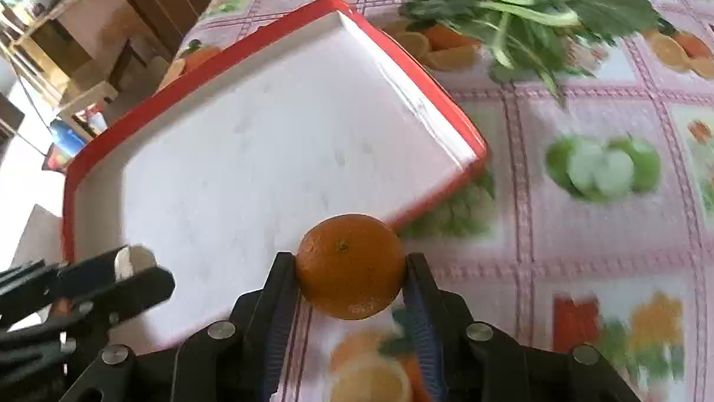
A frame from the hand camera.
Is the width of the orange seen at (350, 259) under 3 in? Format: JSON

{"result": true}

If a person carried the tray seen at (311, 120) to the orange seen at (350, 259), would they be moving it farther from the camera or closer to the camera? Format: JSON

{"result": "closer"}

